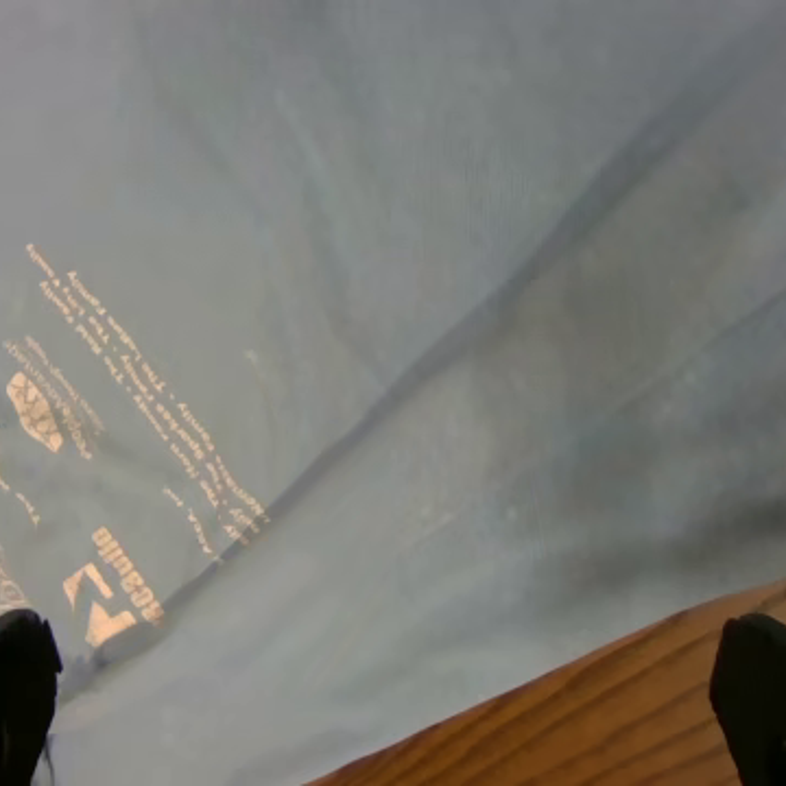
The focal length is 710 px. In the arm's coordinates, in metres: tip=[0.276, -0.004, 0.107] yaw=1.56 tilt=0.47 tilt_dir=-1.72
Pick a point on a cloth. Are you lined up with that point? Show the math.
Cloth: pixel (343, 341)
Where the gripper would land: (578, 383)
Error right in the image ≈ -0.074 m
Error up in the image ≈ 0.001 m
Image right, in the arm's axes = (cos(yaw), sin(yaw)) = (cos(1.56), sin(1.56)) = (0.011, 1.000)
Image up, in the arm's axes = (-sin(yaw), cos(yaw)) = (-1.000, 0.011)
Move = error right × image right + error up × image up = -0.074 × (0.011, 1.000) + 0.001 × (-1.000, 0.011) = (-0.002, -0.074) m
Target = tip + move = (0.276, -0.004) + (-0.002, -0.074) = (0.274, -0.078) m
Distance to move = √((-0.002)² + (-0.074)²) = 0.074 m
Lined up (within 0.02 m)? 0.074 ≥ 0.02, so no
